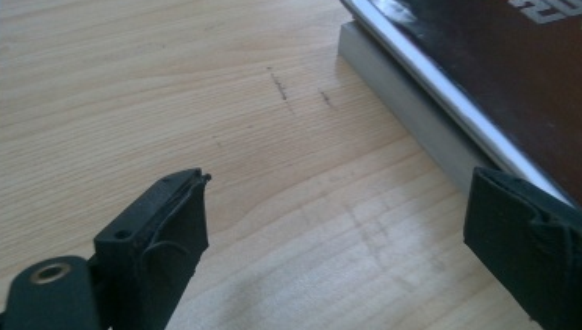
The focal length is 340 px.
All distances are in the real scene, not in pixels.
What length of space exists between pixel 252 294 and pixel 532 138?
118mm

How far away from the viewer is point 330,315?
0.126 meters

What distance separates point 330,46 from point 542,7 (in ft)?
0.367

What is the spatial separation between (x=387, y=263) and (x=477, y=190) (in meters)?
0.058

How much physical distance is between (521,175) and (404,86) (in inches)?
2.74

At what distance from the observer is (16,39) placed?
22.4 centimetres

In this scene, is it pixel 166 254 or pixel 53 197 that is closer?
pixel 166 254

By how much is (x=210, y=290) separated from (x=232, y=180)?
0.050 m

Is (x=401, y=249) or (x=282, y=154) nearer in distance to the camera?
(x=401, y=249)

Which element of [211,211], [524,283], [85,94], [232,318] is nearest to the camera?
[524,283]

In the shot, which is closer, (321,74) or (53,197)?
(53,197)

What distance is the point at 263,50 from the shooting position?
21.2cm

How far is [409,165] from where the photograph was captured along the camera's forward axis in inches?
6.40

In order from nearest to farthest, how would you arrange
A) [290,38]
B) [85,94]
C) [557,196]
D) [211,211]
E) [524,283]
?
[524,283]
[557,196]
[211,211]
[85,94]
[290,38]

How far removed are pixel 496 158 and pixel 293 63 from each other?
0.126 metres

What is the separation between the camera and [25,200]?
0.516 feet

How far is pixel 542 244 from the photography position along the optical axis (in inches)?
2.71

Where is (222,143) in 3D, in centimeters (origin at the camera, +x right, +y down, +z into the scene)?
(-3.4, -1.1, 17.2)

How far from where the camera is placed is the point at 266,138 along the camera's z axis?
173 millimetres

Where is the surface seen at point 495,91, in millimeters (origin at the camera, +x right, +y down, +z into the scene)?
(81, -29, 133)

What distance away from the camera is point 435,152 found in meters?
0.160

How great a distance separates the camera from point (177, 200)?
3.19 inches

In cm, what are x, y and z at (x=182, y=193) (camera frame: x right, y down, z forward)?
(-2.7, 0.7, 8.4)
